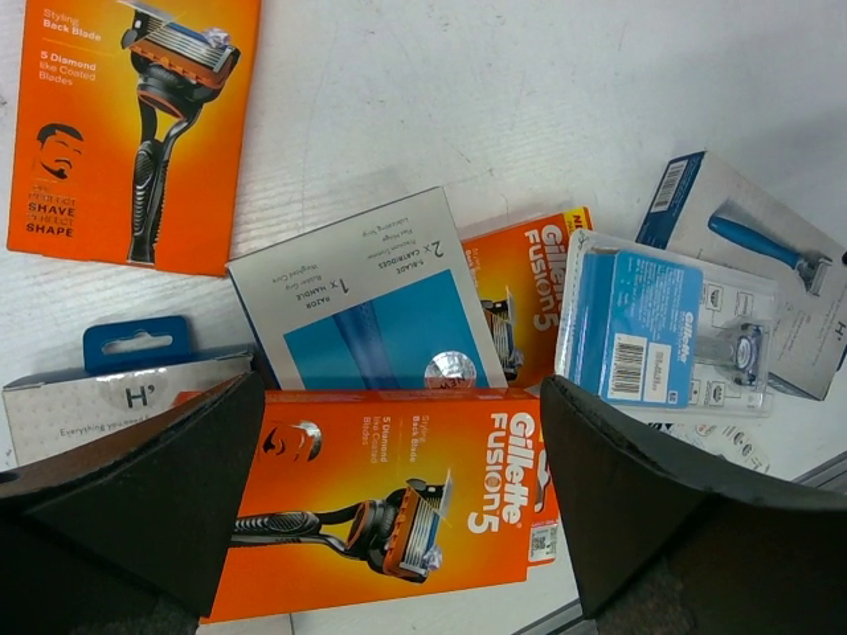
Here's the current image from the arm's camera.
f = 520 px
[request] Could the fingertips reach the razor box at (710, 214) only by traveling more than 6 in in a straight line?
[reply] yes
[request] in the frame, does the large orange box at (392, 495) sit left or right of the razor box at (710, 214)?
[reply] left
[request] In the camera view, which way is the smaller orange pack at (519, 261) from the razor box at (710, 214): left or right?
[reply] left
[request] The direction from the smaller orange pack to the large orange box at (392, 495) in the image: down or up?
[reply] down
